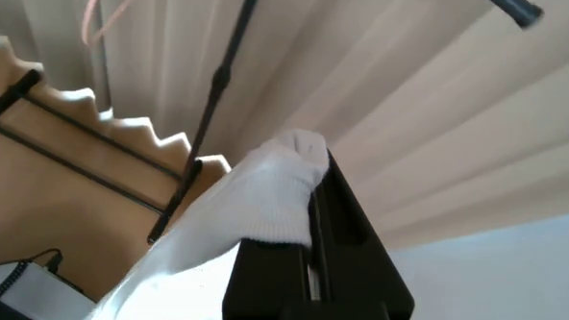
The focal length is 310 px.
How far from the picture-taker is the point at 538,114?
66.8 centimetres

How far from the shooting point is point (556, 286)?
825 millimetres

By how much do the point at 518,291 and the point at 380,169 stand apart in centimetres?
51.3

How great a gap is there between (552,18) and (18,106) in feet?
5.386

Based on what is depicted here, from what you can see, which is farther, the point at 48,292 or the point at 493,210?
the point at 493,210

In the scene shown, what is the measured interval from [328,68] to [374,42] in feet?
0.408

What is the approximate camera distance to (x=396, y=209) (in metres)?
1.192

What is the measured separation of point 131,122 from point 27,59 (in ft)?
1.533

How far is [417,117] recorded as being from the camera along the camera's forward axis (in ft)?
2.596

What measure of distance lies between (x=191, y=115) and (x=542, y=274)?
1.251 metres

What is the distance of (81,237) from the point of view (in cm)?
111.1

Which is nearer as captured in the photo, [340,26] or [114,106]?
[340,26]

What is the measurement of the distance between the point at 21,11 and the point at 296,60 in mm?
960

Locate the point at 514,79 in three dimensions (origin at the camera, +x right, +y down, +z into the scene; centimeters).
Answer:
(45.2, -15.8, 62.1)

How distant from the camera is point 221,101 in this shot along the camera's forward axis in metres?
1.006

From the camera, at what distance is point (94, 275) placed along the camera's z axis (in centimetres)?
108.1

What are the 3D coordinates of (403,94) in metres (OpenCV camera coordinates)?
(0.281, -0.154, 0.745)

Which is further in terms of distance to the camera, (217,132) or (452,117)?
(217,132)

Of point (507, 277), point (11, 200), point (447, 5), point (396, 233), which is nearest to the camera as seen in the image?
point (447, 5)

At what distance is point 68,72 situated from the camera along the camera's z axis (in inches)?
46.93

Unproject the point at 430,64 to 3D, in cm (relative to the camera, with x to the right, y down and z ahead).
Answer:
(30.4, -19.8, 65.8)

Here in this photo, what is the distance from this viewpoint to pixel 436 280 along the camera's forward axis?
117.3cm

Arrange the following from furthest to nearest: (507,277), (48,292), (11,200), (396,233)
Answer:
(396,233) > (11,200) > (507,277) > (48,292)
